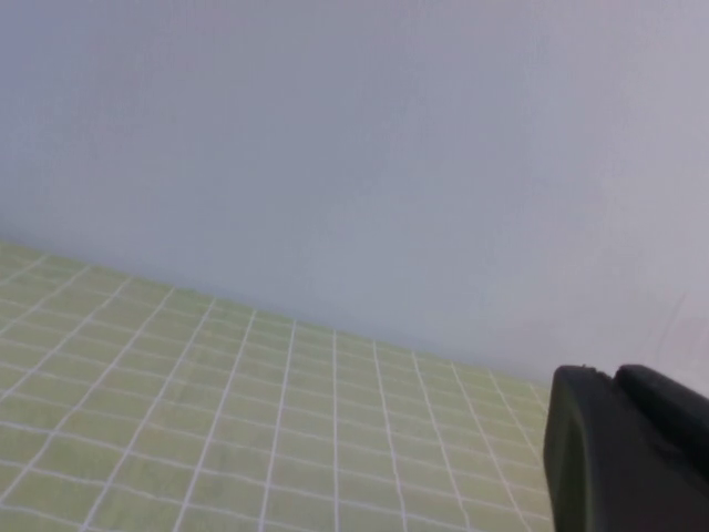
Prompt: Camera-to-pale wall at (356,144) range (inches)? Just the number.
Response: 28.6

Prompt: The point at (430,135) — depth (inches)? Just the number.
Response: 28.4

Prompt: How far is the point at (93,235) from me, looking through this camera (inches)? Just the number.
Response: 30.0

Prompt: Tell me the distance between the pale wall at (356,144) and the point at (509,284). (Unit: inches) Just the number.
Response: 9.3

Prompt: Let me check the distance from the point at (430,135) to the point at (390,323). (Unit: inches) Just the number.
Response: 8.7

Prompt: does the point at (509,284) sit further than 10 inches away from the lens
(Y/N)
Response: Y

Prompt: Is the point at (390,323) less than 50 inches from the camera? (Y/N)
Response: Y

